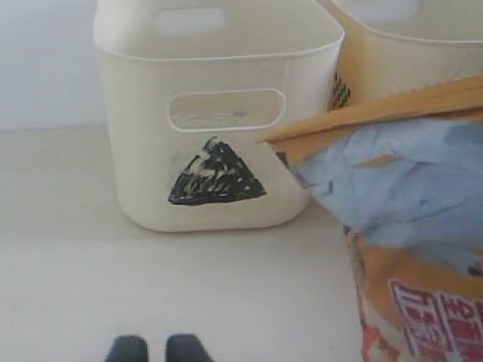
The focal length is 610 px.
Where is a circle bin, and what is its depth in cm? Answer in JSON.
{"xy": [206, 61], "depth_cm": 39.6}
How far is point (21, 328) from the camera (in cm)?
40.6
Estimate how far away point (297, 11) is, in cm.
54.8
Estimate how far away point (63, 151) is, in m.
0.63
